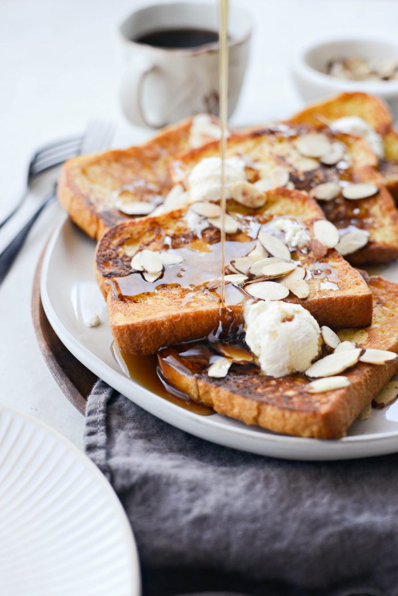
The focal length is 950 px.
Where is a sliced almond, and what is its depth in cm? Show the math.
Location: (334, 363)
Edges: (306, 374), (360, 353)
Apparent span = √((360 − 306)² + (374 − 353)²) = 58 px
Physical span ≈ 2.6 cm
Depth = focal length × physical span / apparent span = 950 × 2.6 / 58 = 42.6 cm
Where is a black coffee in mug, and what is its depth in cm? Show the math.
Location: (178, 37)
Edges: (132, 40), (218, 36)
Apparent span = √((218 − 132)² + (40 − 36)²) = 86 px
Physical span ≈ 6.1 cm
Depth = focal length × physical span / apparent span = 950 × 6.1 / 86 = 67.4 cm
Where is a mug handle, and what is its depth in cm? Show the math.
Location: (136, 94)
Edges: (135, 67), (137, 125)
Apparent span = √((137 − 135)² + (125 − 67)²) = 58 px
Physical span ≈ 3.9 cm
Depth = focal length × physical span / apparent span = 950 × 3.9 / 58 = 63.9 cm
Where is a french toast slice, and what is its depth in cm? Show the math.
Location: (200, 274)
Edges: (100, 283), (346, 262)
Apparent span = √((346 − 100)² + (283 − 262)²) = 247 px
Physical span ≈ 12.1 cm
Depth = focal length × physical span / apparent span = 950 × 12.1 / 247 = 46.5 cm
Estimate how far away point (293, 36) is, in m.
0.849
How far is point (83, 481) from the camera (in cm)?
38.8
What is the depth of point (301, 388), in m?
0.417
